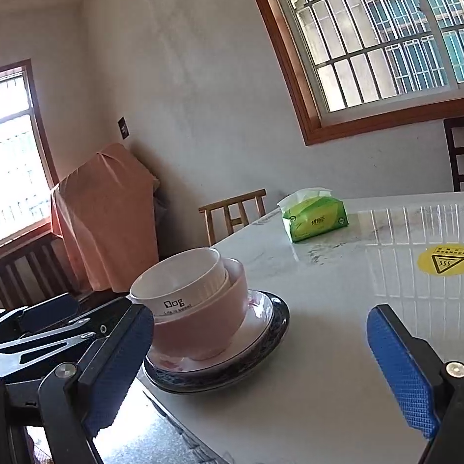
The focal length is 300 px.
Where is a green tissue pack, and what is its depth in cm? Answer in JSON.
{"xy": [311, 211], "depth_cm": 64.3}
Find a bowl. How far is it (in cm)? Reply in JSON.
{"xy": [202, 331], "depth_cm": 27.8}
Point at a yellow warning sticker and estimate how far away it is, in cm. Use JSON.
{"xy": [442, 260], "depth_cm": 38.6}
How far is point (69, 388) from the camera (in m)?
0.063
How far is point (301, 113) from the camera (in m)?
1.411
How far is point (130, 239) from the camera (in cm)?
217.7
